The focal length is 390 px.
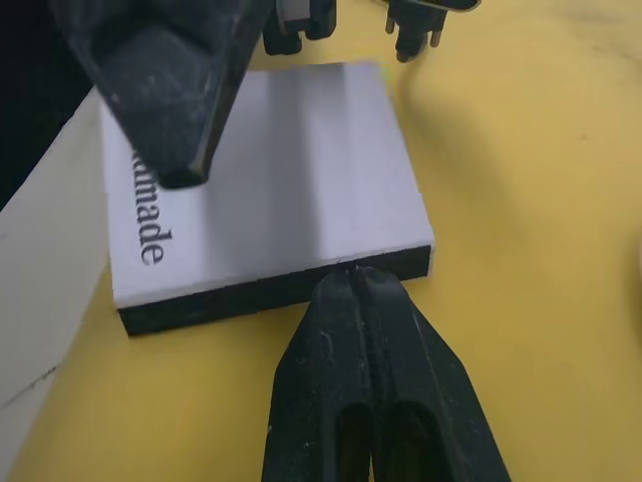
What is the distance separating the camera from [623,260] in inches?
5.08

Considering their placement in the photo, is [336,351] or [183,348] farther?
[183,348]

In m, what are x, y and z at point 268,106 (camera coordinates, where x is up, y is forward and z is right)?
(0.039, 0.120, -0.015)

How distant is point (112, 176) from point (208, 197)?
25 mm

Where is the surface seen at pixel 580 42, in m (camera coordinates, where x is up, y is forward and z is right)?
(0.115, 0.231, 0.154)

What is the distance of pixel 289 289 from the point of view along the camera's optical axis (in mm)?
102

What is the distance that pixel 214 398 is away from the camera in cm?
9.4

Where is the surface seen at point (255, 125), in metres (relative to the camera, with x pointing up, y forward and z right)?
(0.033, 0.116, -0.019)

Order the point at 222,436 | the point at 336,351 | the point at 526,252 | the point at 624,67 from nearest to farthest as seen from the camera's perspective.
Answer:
the point at 336,351 → the point at 222,436 → the point at 526,252 → the point at 624,67

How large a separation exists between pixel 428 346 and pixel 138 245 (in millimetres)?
72

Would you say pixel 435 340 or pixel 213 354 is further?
pixel 213 354

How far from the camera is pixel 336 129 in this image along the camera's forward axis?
0.385ft

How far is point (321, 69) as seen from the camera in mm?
128

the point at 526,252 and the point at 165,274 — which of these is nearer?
the point at 165,274

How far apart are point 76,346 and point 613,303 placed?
0.153 meters

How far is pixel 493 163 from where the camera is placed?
155 millimetres

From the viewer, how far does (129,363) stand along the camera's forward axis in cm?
9.9

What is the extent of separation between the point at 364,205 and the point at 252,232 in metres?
0.031

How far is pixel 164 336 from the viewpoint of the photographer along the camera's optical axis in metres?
0.103

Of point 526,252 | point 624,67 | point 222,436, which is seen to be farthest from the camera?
point 624,67

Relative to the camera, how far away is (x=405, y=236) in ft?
0.339

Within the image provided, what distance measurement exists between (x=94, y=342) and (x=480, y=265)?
0.112 m
